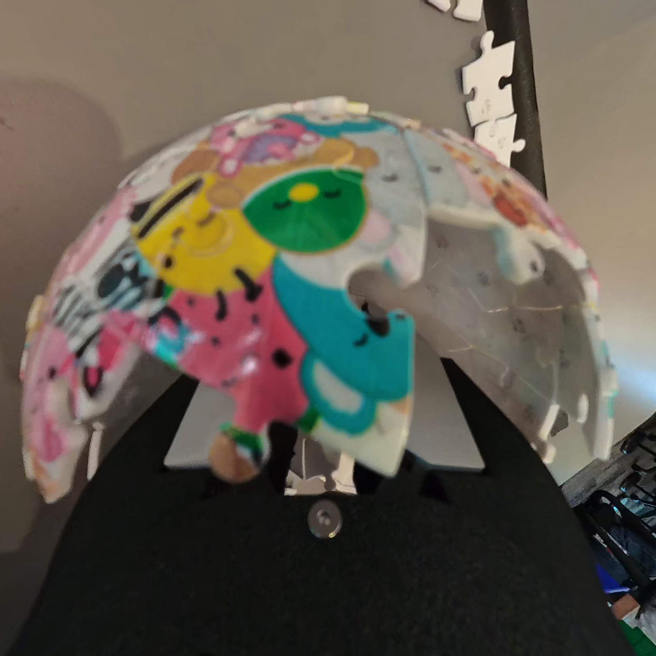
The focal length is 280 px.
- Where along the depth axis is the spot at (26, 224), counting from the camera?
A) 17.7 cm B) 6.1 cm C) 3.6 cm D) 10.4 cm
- D)
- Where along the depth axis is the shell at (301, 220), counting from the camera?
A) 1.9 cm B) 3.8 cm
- B)
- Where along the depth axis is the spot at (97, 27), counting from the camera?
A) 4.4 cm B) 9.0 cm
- B)
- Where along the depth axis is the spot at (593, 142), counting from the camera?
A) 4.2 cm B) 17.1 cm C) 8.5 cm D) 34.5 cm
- B)
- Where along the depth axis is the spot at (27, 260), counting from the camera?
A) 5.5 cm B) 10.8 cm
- B)
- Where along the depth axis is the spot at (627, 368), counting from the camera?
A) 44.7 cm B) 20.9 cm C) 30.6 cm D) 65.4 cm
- C)
